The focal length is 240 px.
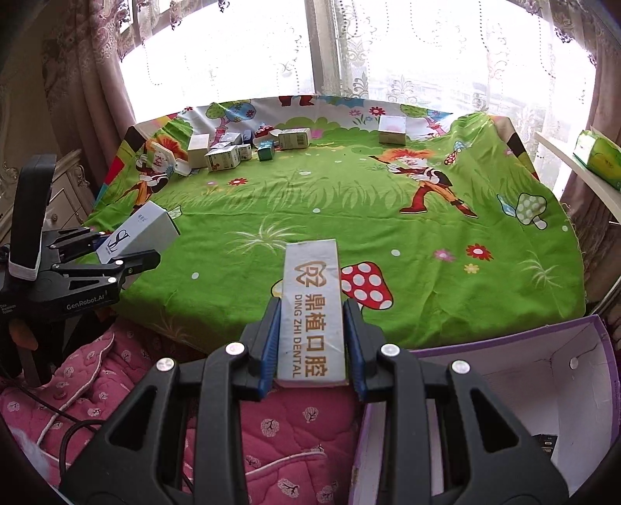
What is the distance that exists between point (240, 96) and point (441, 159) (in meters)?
0.63

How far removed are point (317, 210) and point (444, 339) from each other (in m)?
0.22

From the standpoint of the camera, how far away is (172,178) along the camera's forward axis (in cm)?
49.8

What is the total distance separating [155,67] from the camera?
1.740ft

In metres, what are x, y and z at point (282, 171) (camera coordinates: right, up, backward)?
(-0.058, 0.130, -0.431)

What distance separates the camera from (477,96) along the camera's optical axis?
0.43 meters

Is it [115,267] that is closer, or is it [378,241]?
[115,267]

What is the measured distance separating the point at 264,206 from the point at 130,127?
1.483 feet

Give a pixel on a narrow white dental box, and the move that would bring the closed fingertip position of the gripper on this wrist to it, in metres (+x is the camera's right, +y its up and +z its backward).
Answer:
[312, 310], offset (-0.002, 0.005, 0.023)

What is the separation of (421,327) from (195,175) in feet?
1.74

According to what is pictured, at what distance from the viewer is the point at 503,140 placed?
29.9 cm

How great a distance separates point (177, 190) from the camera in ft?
1.44

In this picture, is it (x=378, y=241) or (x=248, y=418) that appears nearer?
(x=248, y=418)

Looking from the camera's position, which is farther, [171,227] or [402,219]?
[402,219]

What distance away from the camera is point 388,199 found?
328 mm

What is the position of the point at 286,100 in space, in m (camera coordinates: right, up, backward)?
(-0.081, 0.414, -0.608)

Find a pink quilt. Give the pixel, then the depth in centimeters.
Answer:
(278, 434), 16.0 centimeters

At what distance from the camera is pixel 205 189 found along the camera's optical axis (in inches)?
16.36

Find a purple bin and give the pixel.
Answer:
(505, 389)

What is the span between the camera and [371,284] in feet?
0.73
